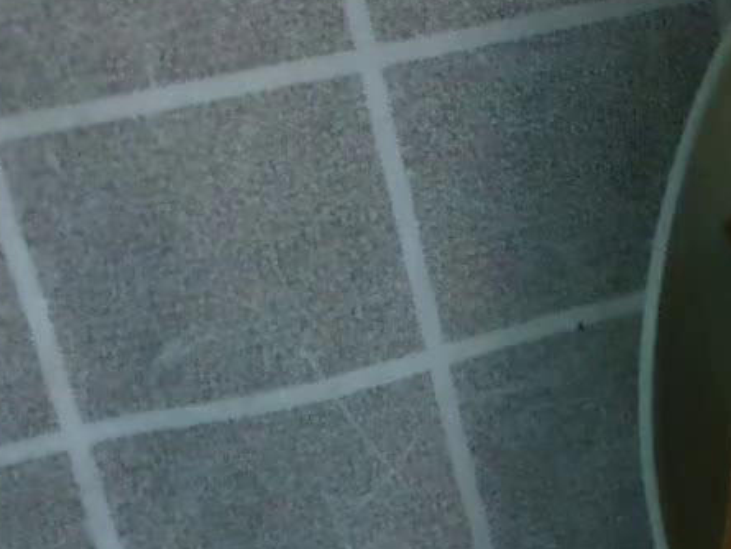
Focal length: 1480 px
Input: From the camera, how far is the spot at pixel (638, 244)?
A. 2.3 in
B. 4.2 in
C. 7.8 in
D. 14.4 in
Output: C. 7.8 in
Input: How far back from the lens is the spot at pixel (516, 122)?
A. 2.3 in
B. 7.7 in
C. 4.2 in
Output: B. 7.7 in
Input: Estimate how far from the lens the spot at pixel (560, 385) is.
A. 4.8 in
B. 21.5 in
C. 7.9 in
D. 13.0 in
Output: C. 7.9 in
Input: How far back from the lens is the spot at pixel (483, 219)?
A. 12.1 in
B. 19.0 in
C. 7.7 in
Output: C. 7.7 in
